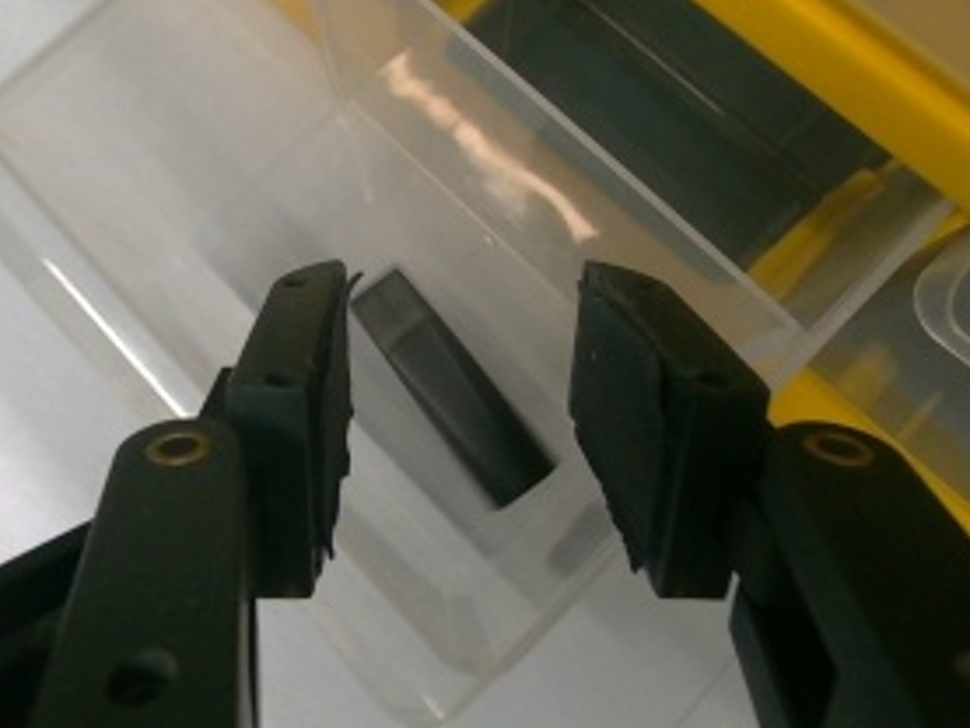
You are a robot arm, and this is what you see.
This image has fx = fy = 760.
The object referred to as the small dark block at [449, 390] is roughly 6 centimeters long.
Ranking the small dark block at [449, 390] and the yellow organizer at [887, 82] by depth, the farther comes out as the small dark block.
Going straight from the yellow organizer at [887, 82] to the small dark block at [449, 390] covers 11 centimeters.
